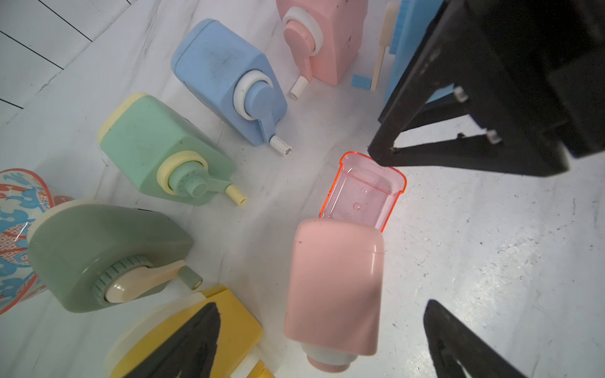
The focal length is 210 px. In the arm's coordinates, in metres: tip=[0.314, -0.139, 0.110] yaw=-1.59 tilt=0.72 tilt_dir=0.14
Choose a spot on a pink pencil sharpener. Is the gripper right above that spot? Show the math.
Pink pencil sharpener: at (333, 281)
Where the gripper would land: (317, 300)
Error right in the picture ≈ 0.009 m
Error up in the picture ≈ 0.009 m
Picture right, in the arm's axes = (cos(yaw), sin(yaw)) = (cos(-1.59), sin(-1.59)) = (-0.019, -1.000)
Picture up, in the arm's axes = (-sin(yaw), cos(yaw)) = (1.000, -0.019)
Move = error right · picture right + error up · picture up = 0.009 · (-0.019, -1.000) + 0.009 · (1.000, -0.019) = (0.009, -0.009) m
New position = tip + move = (0.314, -0.139) + (0.009, -0.009) = (0.323, -0.148) m
Distance to move = √(0.009² + (-0.009)²) = 0.013 m
Lined up (within 0.02 m)? 0.013 < 0.02, so yes
